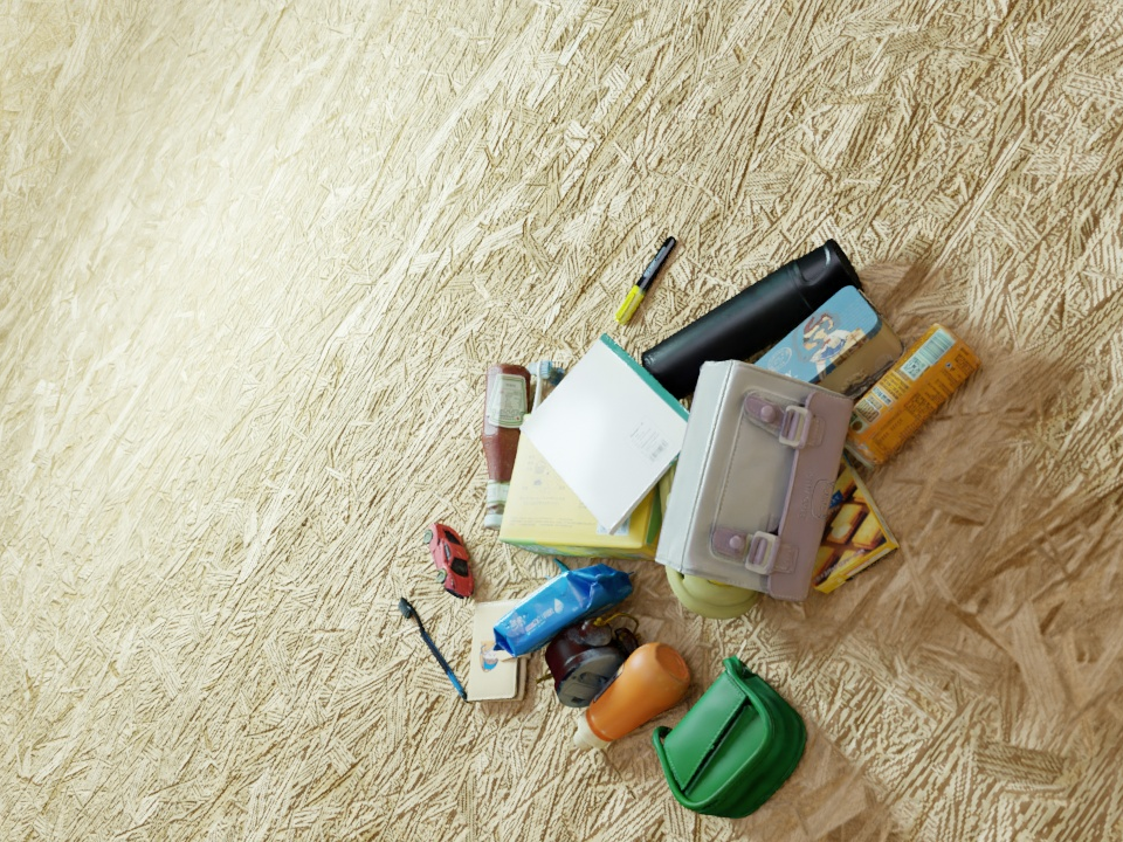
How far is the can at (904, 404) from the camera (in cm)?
102.3
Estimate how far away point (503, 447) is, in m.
1.29
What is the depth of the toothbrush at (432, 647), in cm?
131.2
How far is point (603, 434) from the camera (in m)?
1.16
